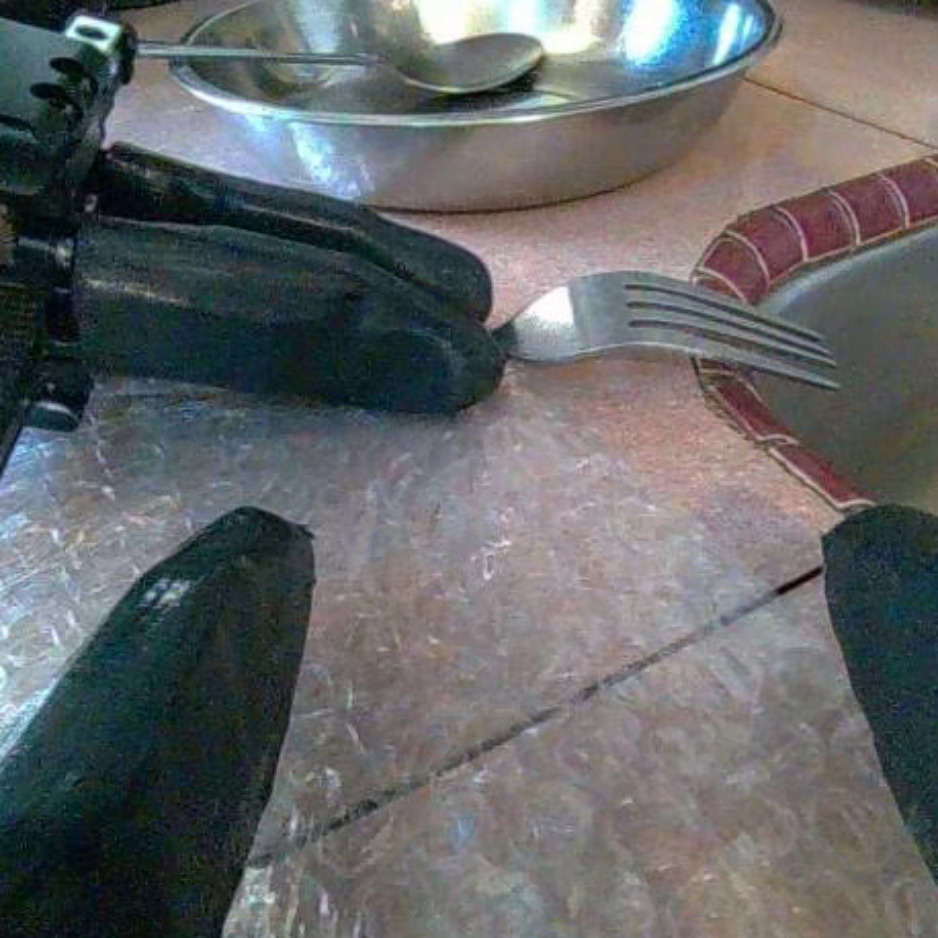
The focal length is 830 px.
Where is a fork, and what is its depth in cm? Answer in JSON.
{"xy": [605, 312], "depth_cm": 16.3}
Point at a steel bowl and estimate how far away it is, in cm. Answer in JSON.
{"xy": [351, 132], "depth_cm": 18.7}
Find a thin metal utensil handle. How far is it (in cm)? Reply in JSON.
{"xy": [177, 52], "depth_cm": 22.1}
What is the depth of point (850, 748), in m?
0.097
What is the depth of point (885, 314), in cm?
24.0
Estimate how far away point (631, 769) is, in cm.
9.7
